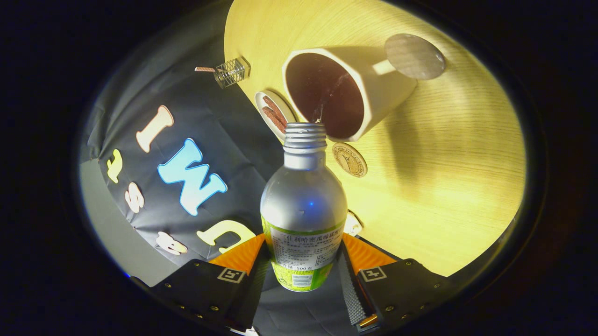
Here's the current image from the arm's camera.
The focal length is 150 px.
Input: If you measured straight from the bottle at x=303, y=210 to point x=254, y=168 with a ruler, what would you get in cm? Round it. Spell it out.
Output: sixty-four centimetres
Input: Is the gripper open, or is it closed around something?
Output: The gripper is closed around an object.
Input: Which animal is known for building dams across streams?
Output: The beaver
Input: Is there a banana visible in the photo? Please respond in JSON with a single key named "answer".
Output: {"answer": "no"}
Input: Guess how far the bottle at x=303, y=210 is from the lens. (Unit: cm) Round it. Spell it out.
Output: nine centimetres
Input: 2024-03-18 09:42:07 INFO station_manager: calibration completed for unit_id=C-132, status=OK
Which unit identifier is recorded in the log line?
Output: C-132
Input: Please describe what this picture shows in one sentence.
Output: A gripper with orange and black fingers holds a silver metal bottle with a green label near a white container with a dark interior, beside a wood-patterned surface and a dark surface bearing colourful letters.
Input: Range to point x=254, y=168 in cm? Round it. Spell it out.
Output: sixty-eight centimetres
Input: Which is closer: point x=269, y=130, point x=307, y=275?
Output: point x=307, y=275
